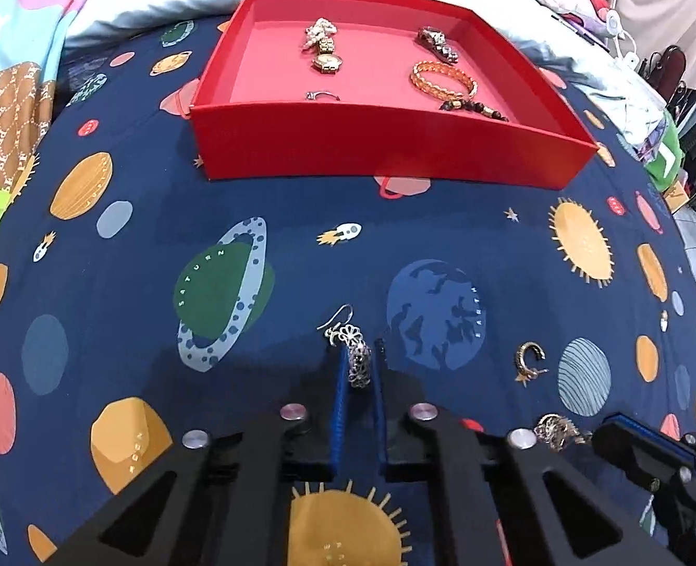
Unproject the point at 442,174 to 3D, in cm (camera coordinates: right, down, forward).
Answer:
(5.4, -6.2, 17.0)

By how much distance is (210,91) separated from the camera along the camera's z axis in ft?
0.434

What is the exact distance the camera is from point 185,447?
64mm

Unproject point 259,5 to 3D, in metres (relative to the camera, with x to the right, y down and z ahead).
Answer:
(-0.091, -0.271, 0.220)

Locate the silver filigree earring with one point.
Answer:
(355, 353)

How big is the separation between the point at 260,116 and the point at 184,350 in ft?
0.341

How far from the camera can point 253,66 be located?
0.201m

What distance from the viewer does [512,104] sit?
0.223m

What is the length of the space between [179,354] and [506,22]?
51.2 centimetres

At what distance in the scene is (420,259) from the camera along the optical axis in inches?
6.04

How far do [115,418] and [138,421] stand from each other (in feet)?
0.042

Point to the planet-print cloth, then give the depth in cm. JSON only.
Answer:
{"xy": [150, 188], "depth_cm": 14.8}

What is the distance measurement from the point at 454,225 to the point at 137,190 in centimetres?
17.8

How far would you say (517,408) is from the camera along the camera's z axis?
13.1cm

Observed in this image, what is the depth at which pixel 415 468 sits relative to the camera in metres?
0.067

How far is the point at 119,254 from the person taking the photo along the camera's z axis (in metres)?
0.131

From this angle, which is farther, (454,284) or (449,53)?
(449,53)

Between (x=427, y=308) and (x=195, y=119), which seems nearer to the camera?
(x=195, y=119)

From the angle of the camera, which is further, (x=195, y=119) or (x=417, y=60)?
(x=417, y=60)
